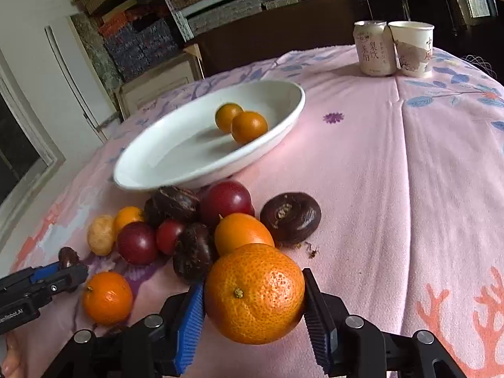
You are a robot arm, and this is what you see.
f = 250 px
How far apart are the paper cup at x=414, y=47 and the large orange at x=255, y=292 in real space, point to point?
14.8 in
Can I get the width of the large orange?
1.6 in
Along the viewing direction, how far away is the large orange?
3.6 in
